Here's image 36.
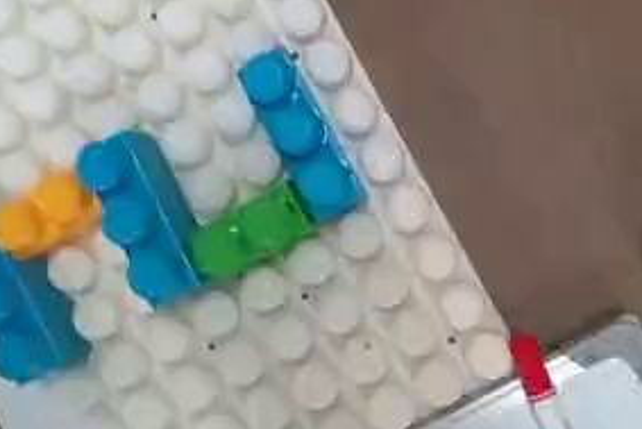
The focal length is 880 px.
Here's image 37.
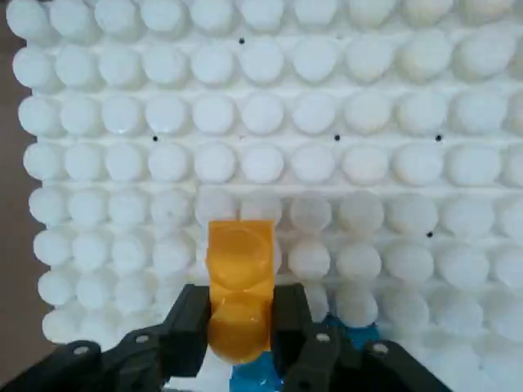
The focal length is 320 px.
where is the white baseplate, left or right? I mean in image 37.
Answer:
Right.
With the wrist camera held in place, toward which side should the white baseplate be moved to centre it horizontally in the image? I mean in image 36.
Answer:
Right.
